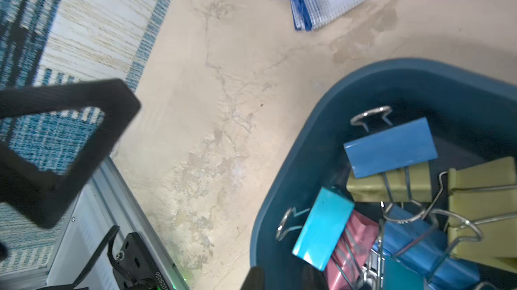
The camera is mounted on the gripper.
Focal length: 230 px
range to the blue clip @ 401,147 (m)	0.14
